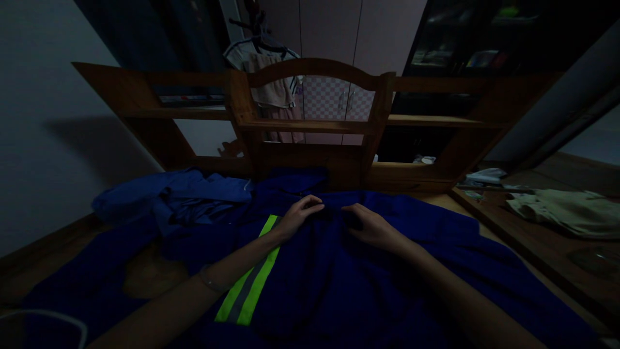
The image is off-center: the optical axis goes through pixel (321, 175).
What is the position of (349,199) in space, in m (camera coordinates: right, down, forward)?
(0.073, 0.084, 0.399)

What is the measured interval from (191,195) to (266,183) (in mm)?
172

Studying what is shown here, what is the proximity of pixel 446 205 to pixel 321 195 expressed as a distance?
1.252 feet

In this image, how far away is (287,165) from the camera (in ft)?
1.879

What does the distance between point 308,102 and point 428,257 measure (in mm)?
1619

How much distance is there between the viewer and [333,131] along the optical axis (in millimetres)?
378

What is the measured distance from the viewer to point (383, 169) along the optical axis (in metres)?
0.489

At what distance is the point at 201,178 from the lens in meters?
0.394

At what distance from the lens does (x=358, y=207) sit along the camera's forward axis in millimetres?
312

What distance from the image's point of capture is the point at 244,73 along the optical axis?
384 millimetres

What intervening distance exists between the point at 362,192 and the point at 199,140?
1.133 metres

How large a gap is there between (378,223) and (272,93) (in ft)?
4.192

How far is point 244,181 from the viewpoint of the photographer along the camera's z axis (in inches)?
17.41

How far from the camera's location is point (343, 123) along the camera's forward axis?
419 millimetres

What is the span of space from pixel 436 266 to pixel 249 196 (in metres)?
0.439

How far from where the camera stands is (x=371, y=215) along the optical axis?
0.943 ft

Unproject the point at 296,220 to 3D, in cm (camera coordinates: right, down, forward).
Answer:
(-4.9, 11.6, 28.8)

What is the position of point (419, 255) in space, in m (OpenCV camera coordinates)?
(0.161, 0.176, 0.248)
